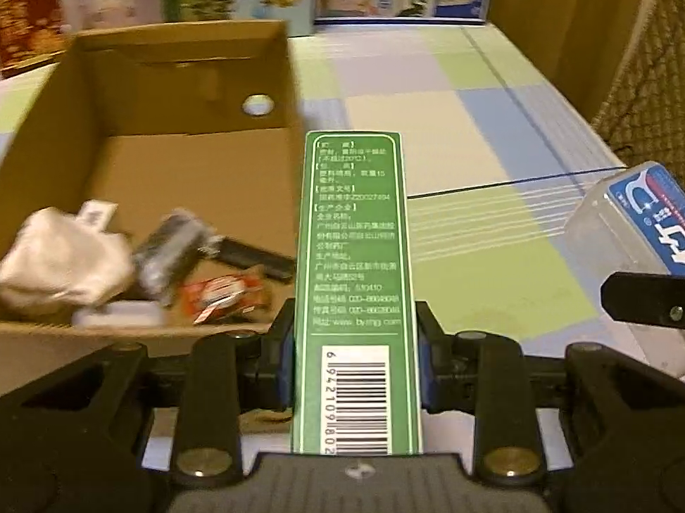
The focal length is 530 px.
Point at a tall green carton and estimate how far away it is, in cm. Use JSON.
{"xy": [353, 294], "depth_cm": 12.6}
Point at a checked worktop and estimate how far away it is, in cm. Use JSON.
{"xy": [514, 132], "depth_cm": 59.4}
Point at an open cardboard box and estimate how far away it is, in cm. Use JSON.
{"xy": [120, 132], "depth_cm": 52.3}
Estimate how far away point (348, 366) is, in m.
0.114
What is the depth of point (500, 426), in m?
0.069
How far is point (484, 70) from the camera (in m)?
0.697
